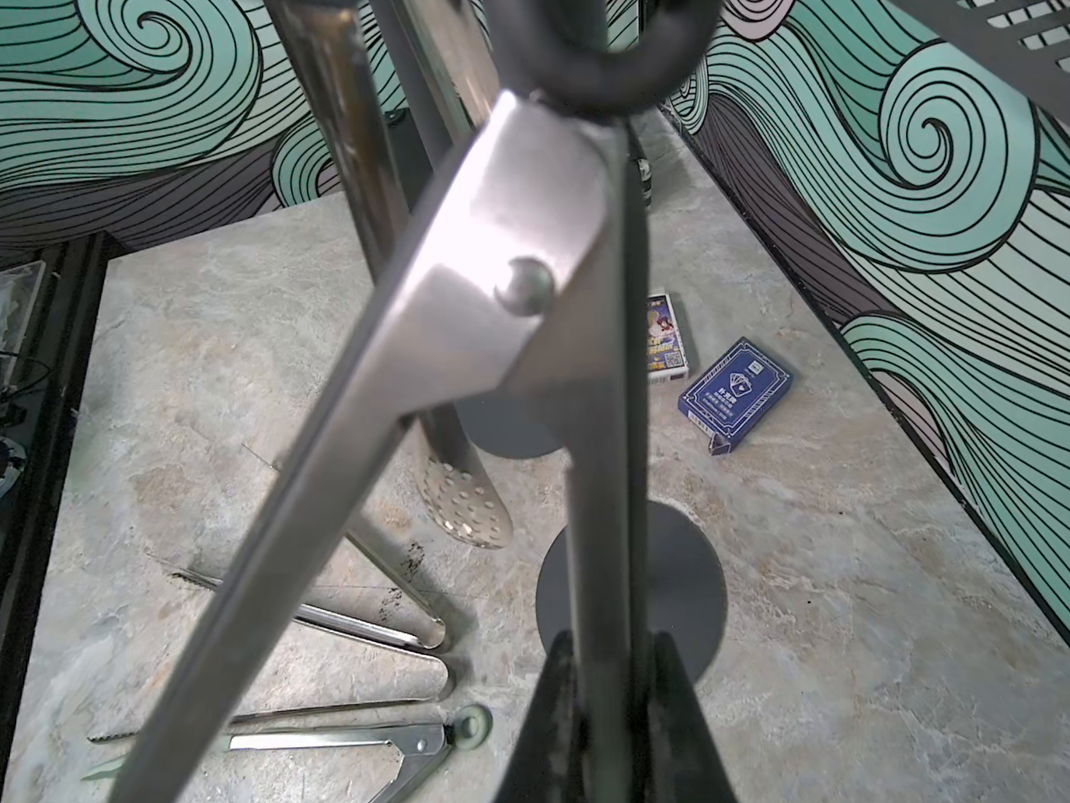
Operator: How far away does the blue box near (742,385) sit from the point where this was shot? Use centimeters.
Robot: The distance from the camera to the blue box near (742,385) is 48.2 cm.
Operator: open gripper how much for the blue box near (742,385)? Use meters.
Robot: The width of the blue box near (742,385) is 0.064 m.
